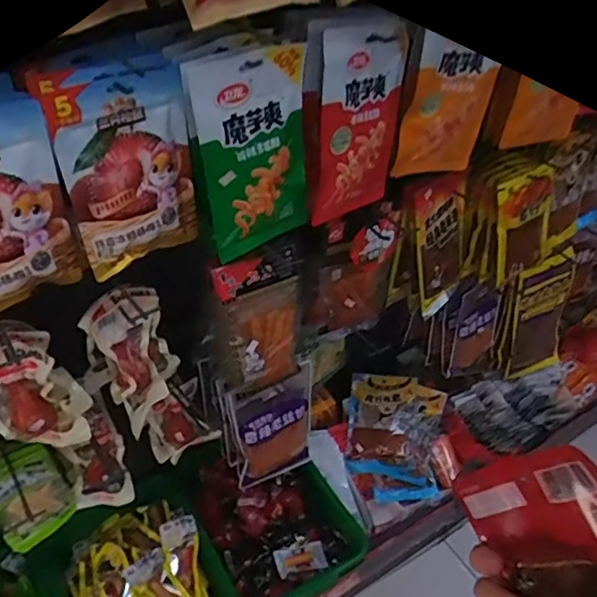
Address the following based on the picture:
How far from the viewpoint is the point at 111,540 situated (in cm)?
119.1

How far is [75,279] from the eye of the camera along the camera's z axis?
2.149 ft

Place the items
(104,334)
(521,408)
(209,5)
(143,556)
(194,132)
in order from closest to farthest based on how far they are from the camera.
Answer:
(209,5) → (194,132) → (104,334) → (143,556) → (521,408)

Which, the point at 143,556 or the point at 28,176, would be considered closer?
the point at 28,176

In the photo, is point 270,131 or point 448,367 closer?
point 270,131

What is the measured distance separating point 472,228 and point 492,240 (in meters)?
0.04

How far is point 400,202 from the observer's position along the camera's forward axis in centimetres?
92.6

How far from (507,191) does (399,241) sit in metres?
0.20

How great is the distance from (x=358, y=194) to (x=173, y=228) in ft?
0.91

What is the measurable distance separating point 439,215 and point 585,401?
655mm

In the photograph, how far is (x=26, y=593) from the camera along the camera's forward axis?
109.4 centimetres

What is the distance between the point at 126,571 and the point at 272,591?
0.29 metres

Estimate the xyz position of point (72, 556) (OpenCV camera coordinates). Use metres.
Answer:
(-0.476, 0.544, 1.198)

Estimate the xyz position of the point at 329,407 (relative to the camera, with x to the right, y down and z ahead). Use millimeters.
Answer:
(72, 256, 1337)

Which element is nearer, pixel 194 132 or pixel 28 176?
pixel 28 176

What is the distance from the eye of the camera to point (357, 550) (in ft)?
3.87

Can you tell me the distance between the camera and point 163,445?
3.338 feet

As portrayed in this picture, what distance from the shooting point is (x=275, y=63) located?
0.64 metres

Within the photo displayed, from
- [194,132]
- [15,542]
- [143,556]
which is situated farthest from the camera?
[143,556]

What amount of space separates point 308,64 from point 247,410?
1.807ft

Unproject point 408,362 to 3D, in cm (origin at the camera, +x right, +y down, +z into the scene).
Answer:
(27.2, 15.8, 140.3)

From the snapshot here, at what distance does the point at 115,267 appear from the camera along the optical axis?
0.68 metres

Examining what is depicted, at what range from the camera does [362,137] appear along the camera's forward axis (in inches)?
30.10
